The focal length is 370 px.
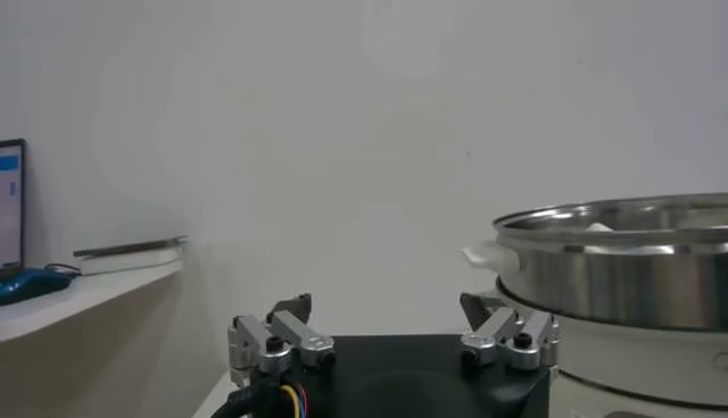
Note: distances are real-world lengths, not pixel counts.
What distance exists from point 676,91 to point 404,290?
598 mm

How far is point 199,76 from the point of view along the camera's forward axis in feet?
2.092

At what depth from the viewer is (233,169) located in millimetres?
650

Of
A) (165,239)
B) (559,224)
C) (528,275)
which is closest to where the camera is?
(528,275)

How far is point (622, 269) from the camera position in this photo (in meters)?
0.270

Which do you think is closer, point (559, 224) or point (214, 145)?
point (559, 224)

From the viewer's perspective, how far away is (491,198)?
664 millimetres

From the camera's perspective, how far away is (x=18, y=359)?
66.5cm

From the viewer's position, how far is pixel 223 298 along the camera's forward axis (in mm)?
666

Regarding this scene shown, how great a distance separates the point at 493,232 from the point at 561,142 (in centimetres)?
19.9

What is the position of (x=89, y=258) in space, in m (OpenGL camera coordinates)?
(-0.445, -0.073, -0.591)

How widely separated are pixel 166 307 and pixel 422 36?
65.5 cm

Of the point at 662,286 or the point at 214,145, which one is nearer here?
the point at 662,286

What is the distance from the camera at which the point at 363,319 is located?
0.676 m

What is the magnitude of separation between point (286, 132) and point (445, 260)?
1.183 feet

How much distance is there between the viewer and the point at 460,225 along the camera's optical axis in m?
0.666

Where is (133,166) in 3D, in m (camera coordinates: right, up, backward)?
(-0.408, 0.080, -0.647)

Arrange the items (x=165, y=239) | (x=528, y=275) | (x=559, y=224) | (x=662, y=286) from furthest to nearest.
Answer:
1. (x=165, y=239)
2. (x=559, y=224)
3. (x=528, y=275)
4. (x=662, y=286)

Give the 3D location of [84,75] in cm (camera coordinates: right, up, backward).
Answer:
(-48.7, 23.6, -63.6)

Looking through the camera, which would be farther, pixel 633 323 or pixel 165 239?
pixel 165 239

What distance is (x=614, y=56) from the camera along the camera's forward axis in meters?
0.649

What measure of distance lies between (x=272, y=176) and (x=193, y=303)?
0.269m

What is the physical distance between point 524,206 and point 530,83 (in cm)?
21.5
